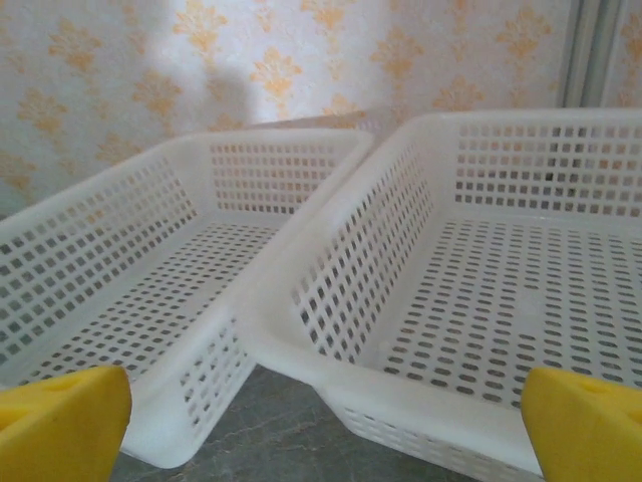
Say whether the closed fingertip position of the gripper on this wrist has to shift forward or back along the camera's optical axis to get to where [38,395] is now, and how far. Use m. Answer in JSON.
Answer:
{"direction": "back", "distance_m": 0.019}

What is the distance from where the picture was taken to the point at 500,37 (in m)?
0.442

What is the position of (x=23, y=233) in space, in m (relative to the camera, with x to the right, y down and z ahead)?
(-0.256, -0.004, 0.329)

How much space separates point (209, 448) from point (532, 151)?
37.5 centimetres

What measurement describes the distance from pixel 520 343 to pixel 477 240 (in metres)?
0.131

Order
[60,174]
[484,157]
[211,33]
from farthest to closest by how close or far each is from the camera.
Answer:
1. [60,174]
2. [211,33]
3. [484,157]

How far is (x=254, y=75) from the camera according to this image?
0.455m

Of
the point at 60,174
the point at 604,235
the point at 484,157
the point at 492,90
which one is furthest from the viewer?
the point at 60,174

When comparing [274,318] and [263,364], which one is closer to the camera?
[263,364]

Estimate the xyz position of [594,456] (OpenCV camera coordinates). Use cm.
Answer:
(4.8, 3.9, 7.0)

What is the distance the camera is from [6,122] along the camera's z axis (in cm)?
47.0

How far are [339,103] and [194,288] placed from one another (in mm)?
273

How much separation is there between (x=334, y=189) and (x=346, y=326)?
101 mm

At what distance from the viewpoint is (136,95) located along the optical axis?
0.461 metres

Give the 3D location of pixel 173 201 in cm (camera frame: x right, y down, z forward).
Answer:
(-17.9, -4.3, 46.1)

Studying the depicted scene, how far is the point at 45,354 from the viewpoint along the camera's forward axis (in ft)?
1.068

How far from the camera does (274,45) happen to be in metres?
0.440

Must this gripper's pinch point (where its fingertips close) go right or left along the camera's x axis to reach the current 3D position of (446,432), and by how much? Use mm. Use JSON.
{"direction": "right", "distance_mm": 38}

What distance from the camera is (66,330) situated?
0.348m

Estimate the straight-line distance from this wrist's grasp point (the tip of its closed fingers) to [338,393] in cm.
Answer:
5.5

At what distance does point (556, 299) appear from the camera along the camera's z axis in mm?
298

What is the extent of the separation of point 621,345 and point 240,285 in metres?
0.248

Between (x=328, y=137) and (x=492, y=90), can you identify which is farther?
(x=492, y=90)

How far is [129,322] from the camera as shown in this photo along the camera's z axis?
345 mm

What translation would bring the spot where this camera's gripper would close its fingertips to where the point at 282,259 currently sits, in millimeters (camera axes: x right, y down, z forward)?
(-24, -23, 121)

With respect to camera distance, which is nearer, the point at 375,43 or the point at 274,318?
the point at 274,318

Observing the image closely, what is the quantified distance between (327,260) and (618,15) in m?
0.412
